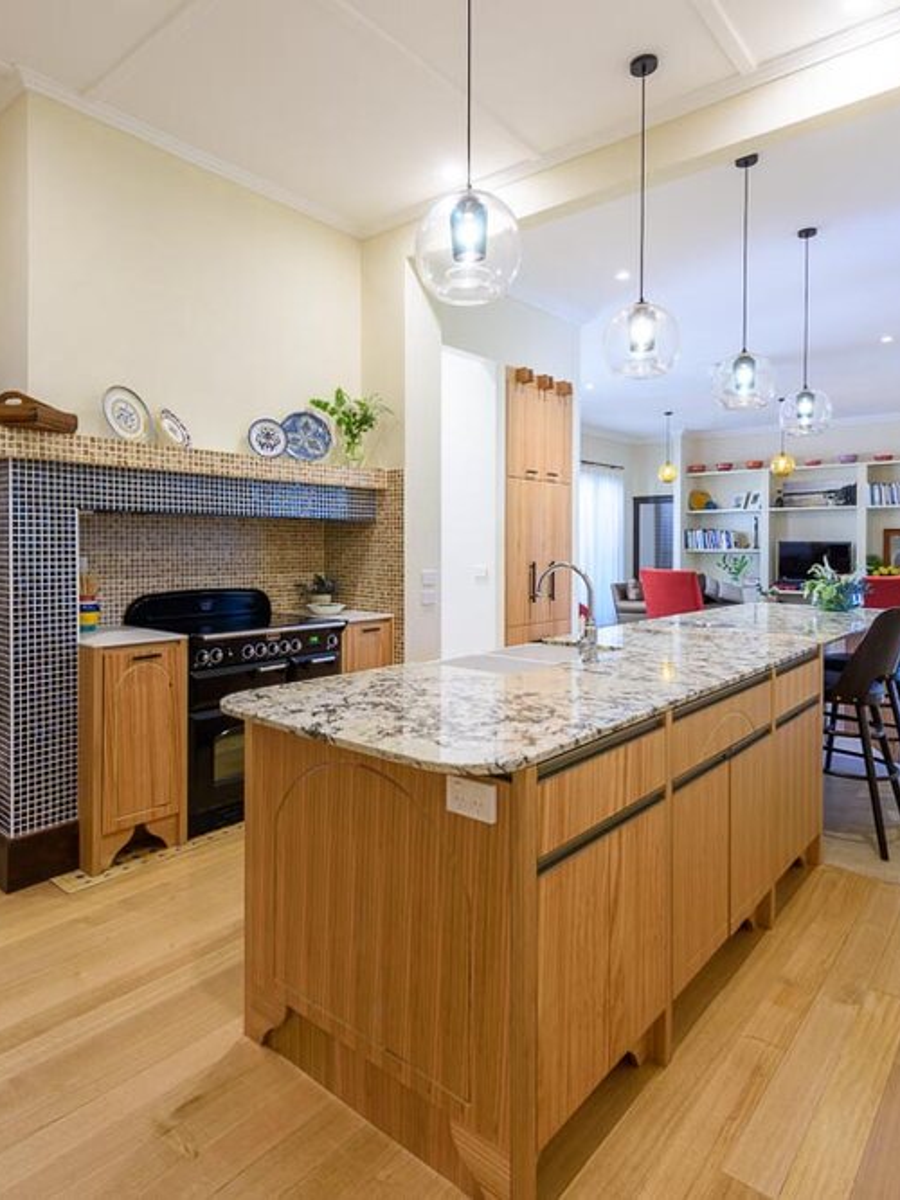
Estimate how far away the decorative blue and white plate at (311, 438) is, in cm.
386.8
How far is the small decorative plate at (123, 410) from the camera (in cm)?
315.2
